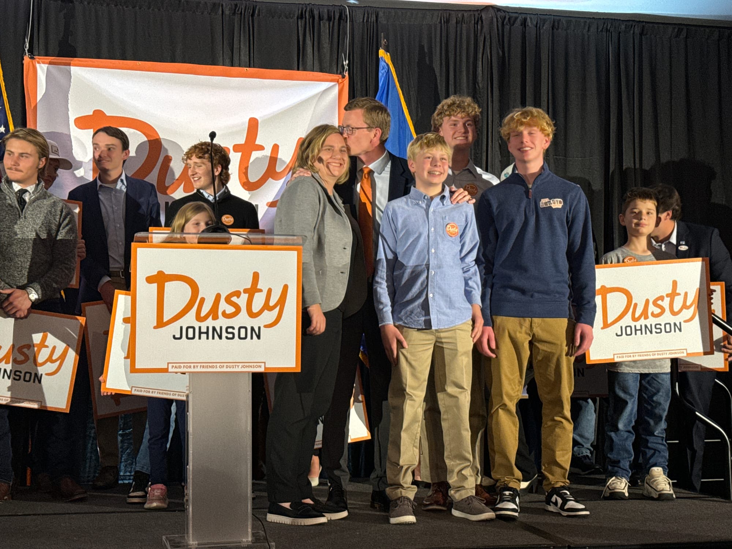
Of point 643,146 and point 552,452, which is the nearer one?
point 552,452

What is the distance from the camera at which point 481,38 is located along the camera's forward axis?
4805mm

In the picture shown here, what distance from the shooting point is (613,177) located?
16.4 feet

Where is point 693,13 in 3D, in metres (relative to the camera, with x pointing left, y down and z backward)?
(-2.17, -1.73, -5.10)

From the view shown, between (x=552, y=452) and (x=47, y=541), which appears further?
(x=552, y=452)

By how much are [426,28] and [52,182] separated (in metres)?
2.40

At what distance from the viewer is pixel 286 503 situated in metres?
3.05

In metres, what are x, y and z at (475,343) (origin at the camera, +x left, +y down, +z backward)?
(-0.51, 0.32, -3.57)

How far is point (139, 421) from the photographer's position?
3.98 meters

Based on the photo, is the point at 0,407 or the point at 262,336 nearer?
the point at 262,336

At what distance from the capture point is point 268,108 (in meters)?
4.45

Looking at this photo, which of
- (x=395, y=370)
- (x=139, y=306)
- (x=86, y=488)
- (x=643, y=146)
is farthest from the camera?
(x=643, y=146)

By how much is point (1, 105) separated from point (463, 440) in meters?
3.04

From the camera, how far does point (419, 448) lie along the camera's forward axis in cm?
345

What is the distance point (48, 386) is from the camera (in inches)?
140

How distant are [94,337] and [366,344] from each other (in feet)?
4.39

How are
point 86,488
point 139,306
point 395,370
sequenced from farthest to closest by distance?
point 86,488, point 395,370, point 139,306

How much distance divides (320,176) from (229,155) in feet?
4.10

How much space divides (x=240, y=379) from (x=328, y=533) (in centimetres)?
74

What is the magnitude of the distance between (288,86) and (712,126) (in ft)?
9.41

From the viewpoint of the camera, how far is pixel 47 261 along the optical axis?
12.0 ft

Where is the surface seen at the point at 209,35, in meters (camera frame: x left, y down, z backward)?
(0.92, -1.40, -4.51)

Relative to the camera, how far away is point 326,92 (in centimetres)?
451
